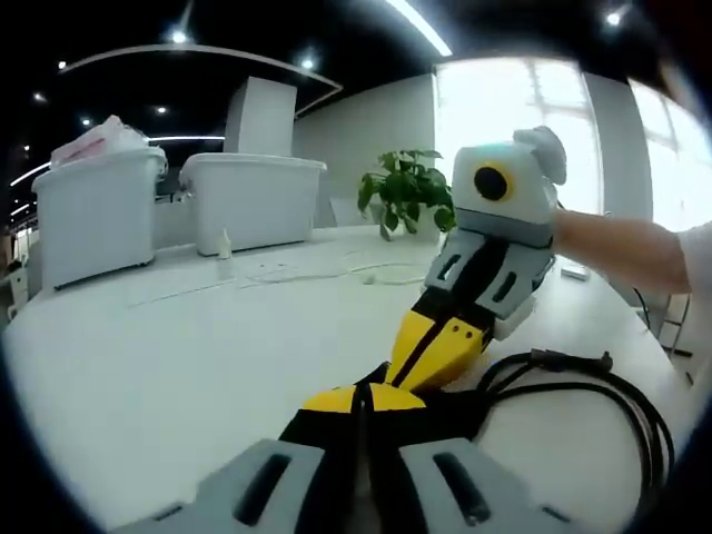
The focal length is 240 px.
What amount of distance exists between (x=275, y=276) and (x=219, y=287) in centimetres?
8.8

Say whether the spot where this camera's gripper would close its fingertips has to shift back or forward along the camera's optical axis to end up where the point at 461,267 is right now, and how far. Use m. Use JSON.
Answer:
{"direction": "forward", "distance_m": 0.026}

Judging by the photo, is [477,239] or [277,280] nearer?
[477,239]

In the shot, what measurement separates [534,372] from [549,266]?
0.078m

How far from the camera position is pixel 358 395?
0.312 feet

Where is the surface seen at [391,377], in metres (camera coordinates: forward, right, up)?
(0.118, 0.015, -0.058)

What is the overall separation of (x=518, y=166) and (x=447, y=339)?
0.109 m

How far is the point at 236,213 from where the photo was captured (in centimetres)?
49.7

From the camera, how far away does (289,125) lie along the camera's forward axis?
98.15 inches

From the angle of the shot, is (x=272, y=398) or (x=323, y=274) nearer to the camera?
(x=272, y=398)

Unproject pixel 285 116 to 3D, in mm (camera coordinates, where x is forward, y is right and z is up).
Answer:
(2405, -1009, 1984)

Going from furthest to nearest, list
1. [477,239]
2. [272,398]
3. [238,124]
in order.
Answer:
[238,124], [477,239], [272,398]

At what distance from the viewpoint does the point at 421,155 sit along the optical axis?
2.336ft

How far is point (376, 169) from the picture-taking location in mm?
2706

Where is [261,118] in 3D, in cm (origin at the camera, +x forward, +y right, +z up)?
(218.6, -122.7, 183.6)

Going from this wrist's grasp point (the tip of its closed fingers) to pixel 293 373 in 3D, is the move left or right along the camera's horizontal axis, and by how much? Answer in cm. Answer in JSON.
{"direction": "left", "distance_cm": 4.4}

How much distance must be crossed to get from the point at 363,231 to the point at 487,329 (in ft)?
2.870

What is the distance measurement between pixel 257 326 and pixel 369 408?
0.488 ft

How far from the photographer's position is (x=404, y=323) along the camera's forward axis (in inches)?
5.44

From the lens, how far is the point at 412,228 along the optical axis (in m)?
0.775

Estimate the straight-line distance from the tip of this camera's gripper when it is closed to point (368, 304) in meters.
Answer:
0.130

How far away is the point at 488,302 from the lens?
0.122 metres

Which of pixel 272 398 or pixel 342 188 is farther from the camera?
pixel 342 188

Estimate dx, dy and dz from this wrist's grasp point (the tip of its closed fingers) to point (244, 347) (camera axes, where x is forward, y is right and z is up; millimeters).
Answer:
(36, -91, -9)

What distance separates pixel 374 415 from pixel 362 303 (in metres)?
0.185

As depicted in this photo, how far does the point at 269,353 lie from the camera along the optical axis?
158 millimetres

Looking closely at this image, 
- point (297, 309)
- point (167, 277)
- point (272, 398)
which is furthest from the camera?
point (167, 277)
